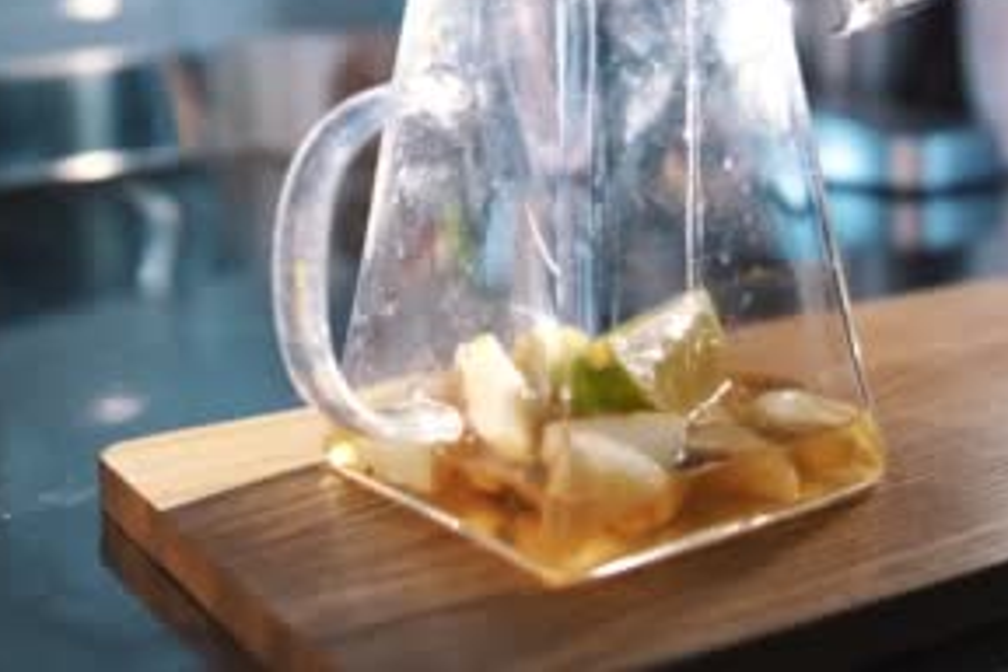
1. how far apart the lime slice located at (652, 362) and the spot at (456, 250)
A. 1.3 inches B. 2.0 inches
B.
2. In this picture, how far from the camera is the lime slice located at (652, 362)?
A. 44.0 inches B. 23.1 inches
B.
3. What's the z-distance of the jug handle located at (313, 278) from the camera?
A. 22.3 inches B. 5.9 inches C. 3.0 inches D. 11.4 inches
A.
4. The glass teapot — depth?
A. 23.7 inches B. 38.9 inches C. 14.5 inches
A.
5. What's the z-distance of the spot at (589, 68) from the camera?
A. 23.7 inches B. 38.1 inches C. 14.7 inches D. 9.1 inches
A.
